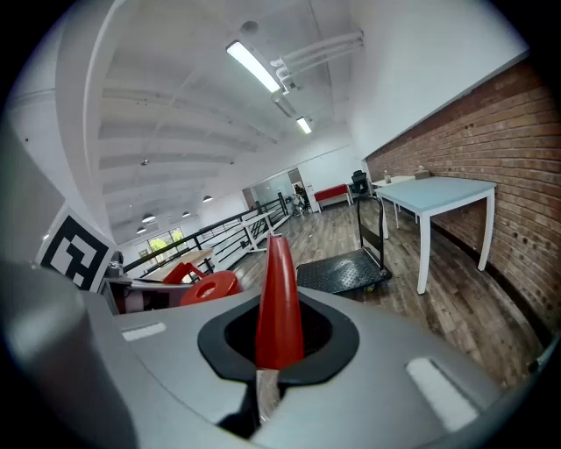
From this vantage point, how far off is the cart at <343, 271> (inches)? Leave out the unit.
30.8
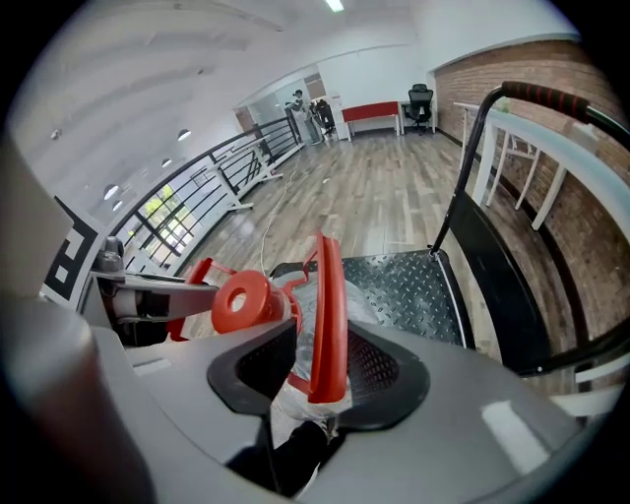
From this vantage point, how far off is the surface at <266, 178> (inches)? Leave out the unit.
64.1
